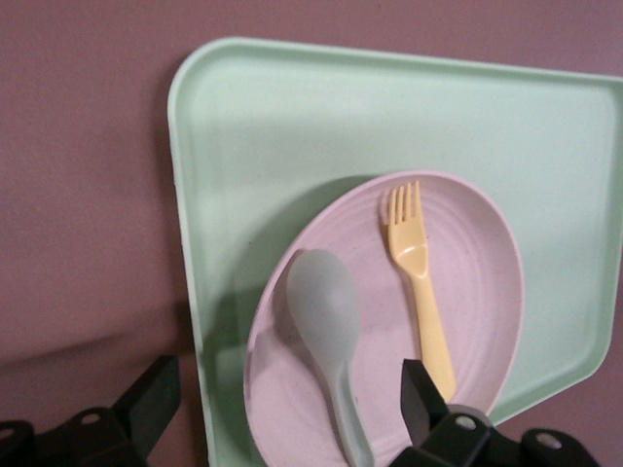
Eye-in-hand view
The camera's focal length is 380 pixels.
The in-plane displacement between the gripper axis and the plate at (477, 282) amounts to 5 inches to the right and 1 inch up.
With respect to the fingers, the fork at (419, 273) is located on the right.
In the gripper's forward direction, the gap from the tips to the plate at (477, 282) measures 4 inches.
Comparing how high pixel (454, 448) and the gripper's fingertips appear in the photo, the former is lower.
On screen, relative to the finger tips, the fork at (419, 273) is higher.
